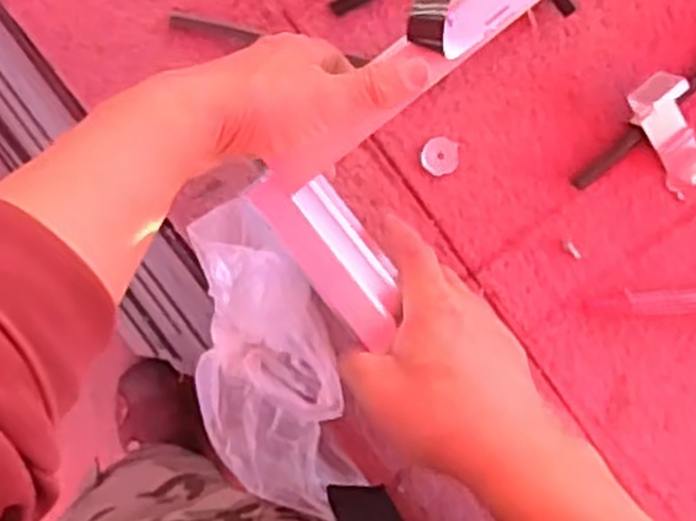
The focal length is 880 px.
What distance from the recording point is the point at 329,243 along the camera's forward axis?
447 millimetres

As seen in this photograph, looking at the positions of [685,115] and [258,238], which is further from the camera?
[685,115]

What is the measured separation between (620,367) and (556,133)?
0.160 meters

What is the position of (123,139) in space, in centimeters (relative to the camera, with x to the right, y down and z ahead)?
(-9.0, -4.9, 34.6)

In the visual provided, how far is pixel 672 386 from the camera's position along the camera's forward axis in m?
0.595

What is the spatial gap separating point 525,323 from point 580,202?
0.086 m

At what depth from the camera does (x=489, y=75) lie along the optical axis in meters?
0.555

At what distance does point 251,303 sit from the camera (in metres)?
0.515

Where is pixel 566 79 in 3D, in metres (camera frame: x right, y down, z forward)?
(0.143, -0.120, 0.567)

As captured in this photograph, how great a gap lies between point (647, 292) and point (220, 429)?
0.949 ft

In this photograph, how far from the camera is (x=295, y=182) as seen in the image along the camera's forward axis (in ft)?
1.430

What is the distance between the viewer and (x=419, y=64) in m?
0.424

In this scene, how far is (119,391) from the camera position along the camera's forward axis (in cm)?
122.7

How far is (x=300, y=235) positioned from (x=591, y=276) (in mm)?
228

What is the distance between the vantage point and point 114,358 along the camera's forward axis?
122.4cm

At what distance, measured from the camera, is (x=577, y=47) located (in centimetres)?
56.3

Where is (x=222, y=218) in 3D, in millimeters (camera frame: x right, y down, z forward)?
(-71, -24, 499)

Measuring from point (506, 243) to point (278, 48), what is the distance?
220mm
